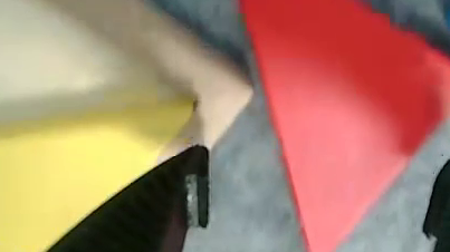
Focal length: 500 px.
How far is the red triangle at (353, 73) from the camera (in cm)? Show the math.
Real size ≈ 4.1 cm
Endpoints: (267, 98), (437, 49)
Size in pixels = √((437 - 267)² + (98 - 49)²) = 177 px
Distance = focal length · real size / size in pixels = 500 · 4.1 / 177 = 11.6 cm
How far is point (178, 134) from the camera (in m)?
0.126
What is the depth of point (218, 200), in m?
0.143
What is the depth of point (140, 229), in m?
0.093
